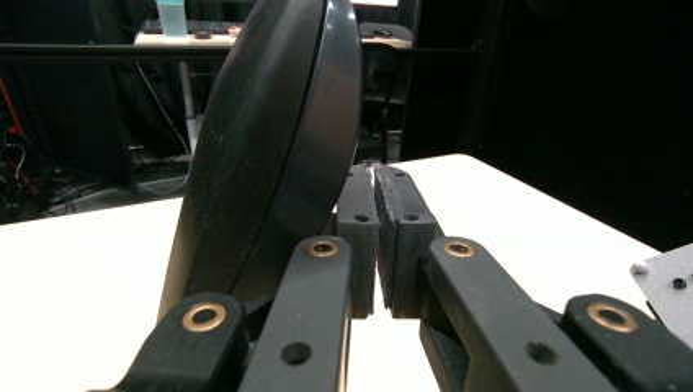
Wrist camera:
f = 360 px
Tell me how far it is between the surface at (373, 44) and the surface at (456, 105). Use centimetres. 46.2 centimetres.
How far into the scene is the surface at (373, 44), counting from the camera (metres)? 1.120 metres.
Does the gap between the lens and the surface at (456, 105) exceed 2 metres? Nope.
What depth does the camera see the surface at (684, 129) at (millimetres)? 836 millimetres.
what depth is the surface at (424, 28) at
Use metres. 1.180 metres.
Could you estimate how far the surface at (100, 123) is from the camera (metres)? 1.399 metres.
